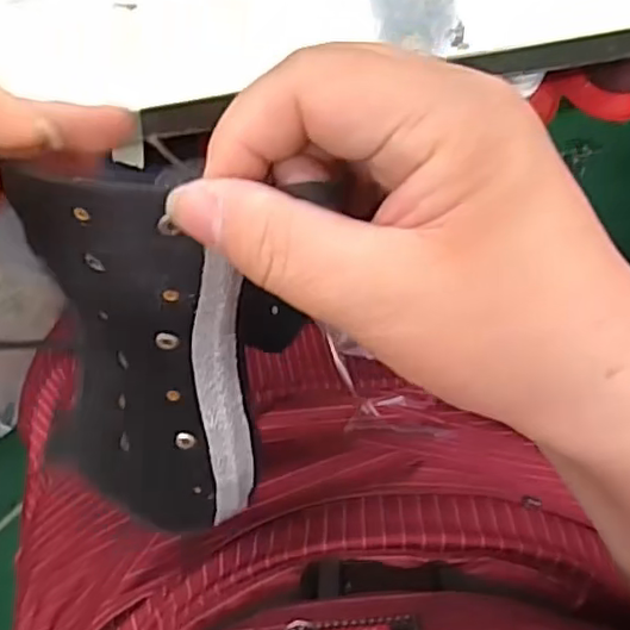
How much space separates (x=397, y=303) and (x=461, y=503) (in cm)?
17.9

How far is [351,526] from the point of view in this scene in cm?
29.5

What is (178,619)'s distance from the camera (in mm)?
296

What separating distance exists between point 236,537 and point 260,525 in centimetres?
1.1

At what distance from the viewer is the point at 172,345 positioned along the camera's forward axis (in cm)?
21.4

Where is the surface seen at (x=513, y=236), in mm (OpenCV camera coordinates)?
(42, -17, 150)

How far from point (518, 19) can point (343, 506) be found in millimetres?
228

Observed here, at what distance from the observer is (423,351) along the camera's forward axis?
0.517 ft

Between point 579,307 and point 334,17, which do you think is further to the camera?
point 334,17

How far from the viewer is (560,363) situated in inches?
6.05

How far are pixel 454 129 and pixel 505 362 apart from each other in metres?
0.051

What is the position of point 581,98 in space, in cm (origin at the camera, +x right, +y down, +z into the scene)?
(17.9, -14.5, 47.3)

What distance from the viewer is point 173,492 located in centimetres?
25.4

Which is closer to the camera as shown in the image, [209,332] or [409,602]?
[209,332]

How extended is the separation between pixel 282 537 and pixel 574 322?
0.618 ft

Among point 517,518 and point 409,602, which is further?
point 517,518

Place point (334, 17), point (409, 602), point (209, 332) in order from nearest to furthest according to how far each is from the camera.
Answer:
point (209, 332) < point (409, 602) < point (334, 17)

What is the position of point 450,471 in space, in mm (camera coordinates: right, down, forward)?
(62, 71, 323)

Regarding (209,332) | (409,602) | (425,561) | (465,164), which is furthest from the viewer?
(425,561)

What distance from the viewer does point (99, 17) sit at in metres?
0.309

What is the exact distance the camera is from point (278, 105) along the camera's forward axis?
0.160 meters

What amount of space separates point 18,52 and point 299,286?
0.713ft

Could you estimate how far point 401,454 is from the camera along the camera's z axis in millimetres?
340
